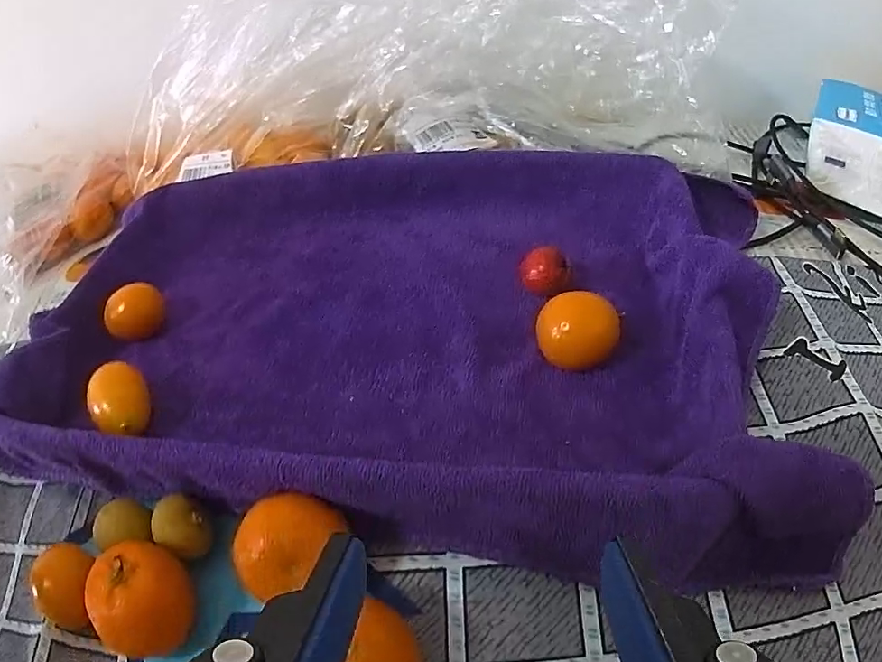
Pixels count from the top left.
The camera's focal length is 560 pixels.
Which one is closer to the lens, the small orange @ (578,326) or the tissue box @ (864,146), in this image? small orange
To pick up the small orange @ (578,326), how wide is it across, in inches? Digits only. 1.3
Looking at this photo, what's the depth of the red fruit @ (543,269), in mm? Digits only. 238
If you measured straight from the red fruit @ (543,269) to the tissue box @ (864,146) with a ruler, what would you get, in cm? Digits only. 25.0
